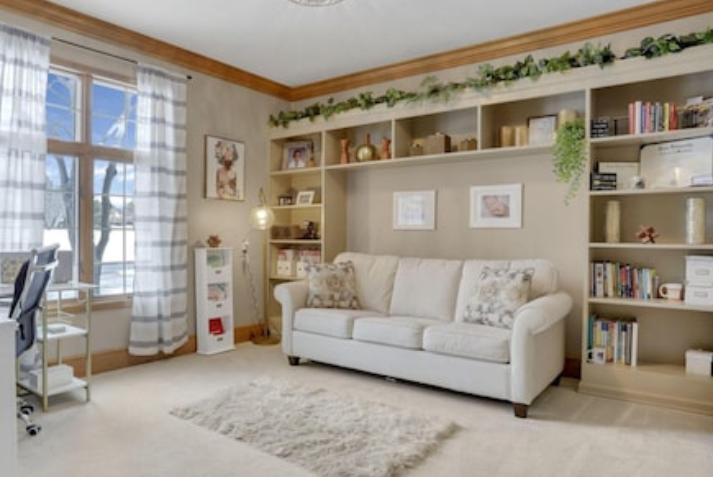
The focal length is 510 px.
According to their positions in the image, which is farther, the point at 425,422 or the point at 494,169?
the point at 494,169

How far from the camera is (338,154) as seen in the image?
5.33 m

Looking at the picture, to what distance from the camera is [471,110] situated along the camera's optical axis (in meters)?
4.62

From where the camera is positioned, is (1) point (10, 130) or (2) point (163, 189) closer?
(1) point (10, 130)

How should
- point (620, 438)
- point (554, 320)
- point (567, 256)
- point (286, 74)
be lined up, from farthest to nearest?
1. point (286, 74)
2. point (567, 256)
3. point (554, 320)
4. point (620, 438)

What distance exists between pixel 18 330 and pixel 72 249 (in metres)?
1.28

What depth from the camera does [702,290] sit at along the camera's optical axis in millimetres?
3421

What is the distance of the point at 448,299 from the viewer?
13.8 feet

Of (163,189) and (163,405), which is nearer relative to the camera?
(163,405)

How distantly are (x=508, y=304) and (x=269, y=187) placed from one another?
295 centimetres

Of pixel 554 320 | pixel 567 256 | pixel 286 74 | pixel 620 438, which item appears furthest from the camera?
pixel 286 74

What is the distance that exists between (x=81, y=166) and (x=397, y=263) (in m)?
2.78

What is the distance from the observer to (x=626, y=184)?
149 inches

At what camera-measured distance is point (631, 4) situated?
372 cm

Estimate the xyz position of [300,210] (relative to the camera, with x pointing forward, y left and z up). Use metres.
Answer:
(5.63, 0.63, 0.31)

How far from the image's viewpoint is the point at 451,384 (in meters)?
3.53

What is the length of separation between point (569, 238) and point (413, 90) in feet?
6.33

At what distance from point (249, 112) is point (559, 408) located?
3903 millimetres

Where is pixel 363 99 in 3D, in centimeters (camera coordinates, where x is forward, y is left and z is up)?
(486, -5, 133)

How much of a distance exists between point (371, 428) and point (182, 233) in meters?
2.48

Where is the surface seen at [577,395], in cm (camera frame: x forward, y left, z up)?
(368, -154, -110)

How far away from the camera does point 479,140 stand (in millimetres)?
4265

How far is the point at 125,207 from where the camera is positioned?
13.7ft
